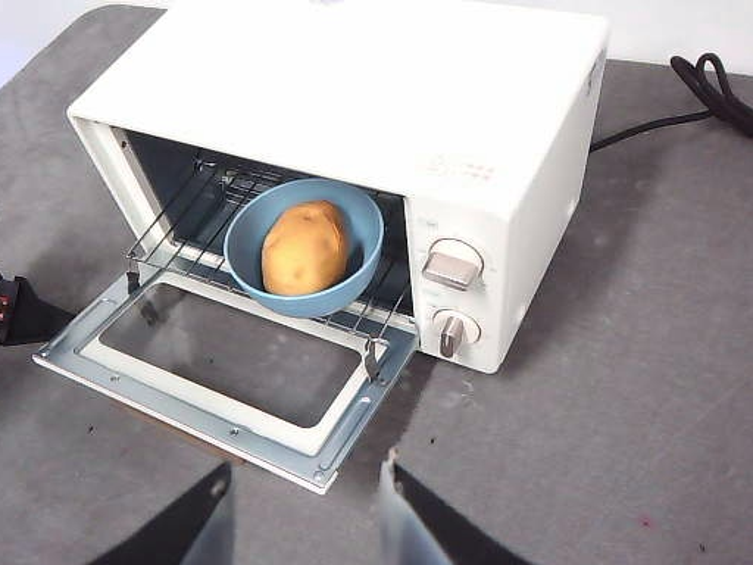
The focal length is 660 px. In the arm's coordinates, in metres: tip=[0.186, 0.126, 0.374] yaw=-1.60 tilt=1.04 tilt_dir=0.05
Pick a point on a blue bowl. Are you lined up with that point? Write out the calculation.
Blue bowl: pixel (246, 234)
Where the gripper would land if lowered straight down: below the image
Offset right in the image ≈ -0.079 m
Offset up in the image ≈ 0.327 m
Image right, in the arm's axes = (cos(yaw), sin(yaw)) = (cos(-1.60), sin(-1.60)) = (-0.029, -1.000)
Image up, in the arm's axes = (-sin(yaw), cos(yaw)) = (1.000, -0.029)
Move = offset right × image right + offset up × image up = -0.079 × (-0.029, -1.000) + 0.327 × (1.000, -0.029) = (0.329, 0.070) m
Goal = tip + move = (0.186, 0.126) + (0.329, 0.070) = (0.515, 0.196) m
Length of the move = √(0.329² + 0.070²) = 0.336 m
Lined up (within 0.02 m)? 0.336 ≥ 0.02, so no
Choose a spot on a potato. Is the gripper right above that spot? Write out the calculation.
Potato: pixel (305, 250)
Where the gripper would land if lowered straight down: below the image
Offset right in the image ≈ -0.032 m
Offset up in the image ≈ 0.291 m
Image right, in the arm's axes = (cos(yaw), sin(yaw)) = (cos(-1.60), sin(-1.60)) = (-0.029, -1.000)
Image up, in the arm's axes = (-sin(yaw), cos(yaw)) = (1.000, -0.029)
Move = offset right × image right + offset up × image up = -0.032 × (-0.029, -1.000) + 0.291 × (1.000, -0.029) = (0.292, 0.024) m
Goal = tip + move = (0.186, 0.126) + (0.292, 0.024) = (0.478, 0.150) m
Length of the move = √(0.292² + 0.024²) = 0.293 m
Lined up (within 0.02 m)? 0.293 ≥ 0.02, so no
